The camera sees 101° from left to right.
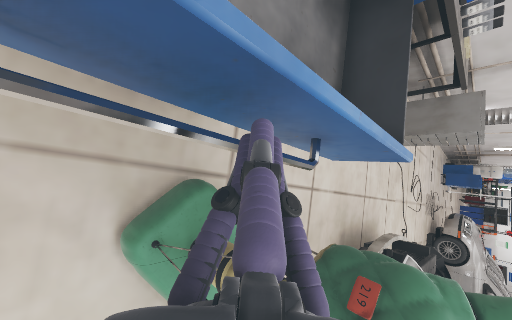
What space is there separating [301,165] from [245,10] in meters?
0.196

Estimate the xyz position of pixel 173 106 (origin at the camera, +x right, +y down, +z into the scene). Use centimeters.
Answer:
(-39.8, -25.8, 101.8)

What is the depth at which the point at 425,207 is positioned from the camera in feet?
17.430

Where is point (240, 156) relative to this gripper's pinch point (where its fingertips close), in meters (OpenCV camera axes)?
(-0.012, 0.006, -0.010)

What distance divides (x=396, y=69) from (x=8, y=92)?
1.458 feet

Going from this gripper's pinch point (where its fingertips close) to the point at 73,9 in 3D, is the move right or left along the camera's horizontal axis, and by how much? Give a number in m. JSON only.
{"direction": "left", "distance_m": 0.080}

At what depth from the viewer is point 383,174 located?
3104 millimetres

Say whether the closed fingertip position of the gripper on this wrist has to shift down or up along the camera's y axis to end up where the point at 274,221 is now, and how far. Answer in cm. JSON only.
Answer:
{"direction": "down", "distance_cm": 2.5}

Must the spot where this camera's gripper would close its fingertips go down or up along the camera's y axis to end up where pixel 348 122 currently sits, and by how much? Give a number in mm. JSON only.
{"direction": "up", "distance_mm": 24}

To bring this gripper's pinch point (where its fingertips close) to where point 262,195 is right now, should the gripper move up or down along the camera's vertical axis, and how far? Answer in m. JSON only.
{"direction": "down", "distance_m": 0.019}

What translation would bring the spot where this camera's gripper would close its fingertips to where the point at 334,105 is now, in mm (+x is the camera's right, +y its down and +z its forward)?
(55, -32, 25)

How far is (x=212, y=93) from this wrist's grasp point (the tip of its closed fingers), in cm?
6.3

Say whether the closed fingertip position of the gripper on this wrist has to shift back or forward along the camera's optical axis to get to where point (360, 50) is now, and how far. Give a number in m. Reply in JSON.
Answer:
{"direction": "forward", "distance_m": 0.272}

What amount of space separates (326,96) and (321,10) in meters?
0.312

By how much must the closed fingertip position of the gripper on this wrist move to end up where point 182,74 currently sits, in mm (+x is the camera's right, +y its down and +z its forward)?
(-50, -47, 5)

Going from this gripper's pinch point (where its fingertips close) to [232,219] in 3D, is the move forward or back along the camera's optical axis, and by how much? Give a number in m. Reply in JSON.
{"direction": "back", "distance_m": 0.032}

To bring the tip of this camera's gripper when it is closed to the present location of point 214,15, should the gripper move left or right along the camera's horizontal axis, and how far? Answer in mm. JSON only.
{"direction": "left", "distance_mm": 20}

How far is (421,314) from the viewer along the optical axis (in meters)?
0.333

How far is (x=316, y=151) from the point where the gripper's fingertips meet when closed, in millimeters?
137

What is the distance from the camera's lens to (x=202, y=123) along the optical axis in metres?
1.123
